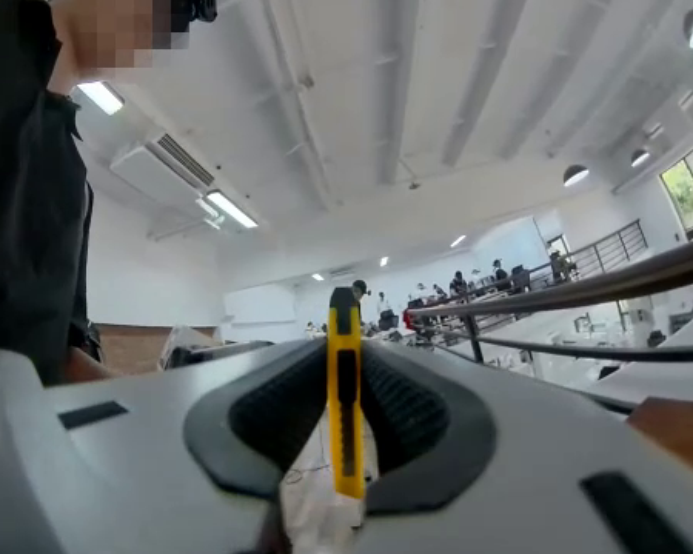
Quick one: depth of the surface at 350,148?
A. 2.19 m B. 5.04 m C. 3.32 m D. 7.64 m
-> C
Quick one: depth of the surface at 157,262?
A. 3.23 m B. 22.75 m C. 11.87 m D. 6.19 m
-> A
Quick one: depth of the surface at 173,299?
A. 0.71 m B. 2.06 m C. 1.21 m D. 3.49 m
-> D
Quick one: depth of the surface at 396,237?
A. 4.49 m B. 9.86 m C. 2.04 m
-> A
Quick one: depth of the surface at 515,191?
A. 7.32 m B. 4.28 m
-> B
